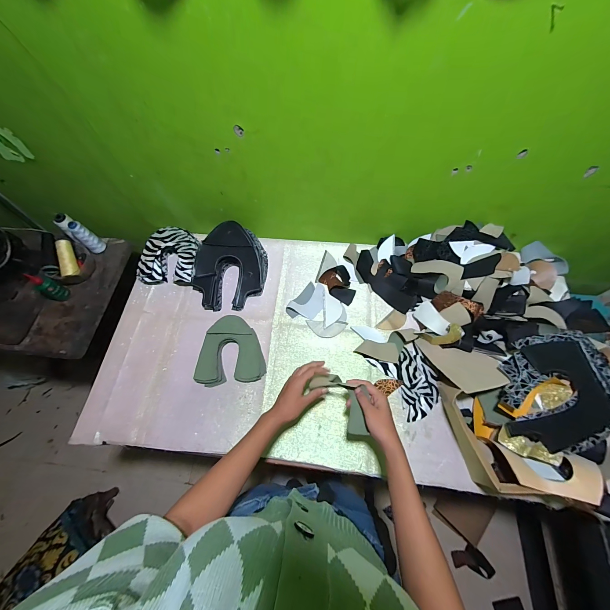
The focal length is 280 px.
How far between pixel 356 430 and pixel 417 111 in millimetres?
613

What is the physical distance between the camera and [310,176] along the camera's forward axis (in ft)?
2.165

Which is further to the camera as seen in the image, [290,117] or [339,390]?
[339,390]

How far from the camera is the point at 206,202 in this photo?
0.777 metres

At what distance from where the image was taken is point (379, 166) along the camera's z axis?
0.623m

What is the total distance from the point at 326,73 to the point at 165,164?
0.464 m

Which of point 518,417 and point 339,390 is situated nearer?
point 518,417

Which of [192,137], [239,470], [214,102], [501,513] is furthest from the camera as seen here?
[501,513]

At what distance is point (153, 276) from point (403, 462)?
2.484 feet

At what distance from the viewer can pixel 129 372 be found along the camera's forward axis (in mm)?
709

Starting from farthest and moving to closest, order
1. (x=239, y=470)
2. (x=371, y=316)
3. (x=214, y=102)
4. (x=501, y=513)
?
1. (x=501, y=513)
2. (x=371, y=316)
3. (x=214, y=102)
4. (x=239, y=470)

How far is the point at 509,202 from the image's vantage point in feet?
2.125

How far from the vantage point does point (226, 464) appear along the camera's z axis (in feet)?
1.438

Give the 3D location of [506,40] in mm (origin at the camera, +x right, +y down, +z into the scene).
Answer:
(292, -384, 399)

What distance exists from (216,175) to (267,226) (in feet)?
0.678

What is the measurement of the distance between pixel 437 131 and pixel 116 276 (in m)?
0.941

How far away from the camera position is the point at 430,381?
0.661m

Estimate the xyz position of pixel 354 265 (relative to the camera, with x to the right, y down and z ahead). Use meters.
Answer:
(0.142, -0.115, 0.796)

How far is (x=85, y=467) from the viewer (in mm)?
1353

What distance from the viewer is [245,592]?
208 millimetres

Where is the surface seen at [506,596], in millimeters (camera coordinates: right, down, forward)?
(776, 1121, 1061)

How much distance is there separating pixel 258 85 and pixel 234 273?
44.5 cm

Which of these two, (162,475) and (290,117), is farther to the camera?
(162,475)
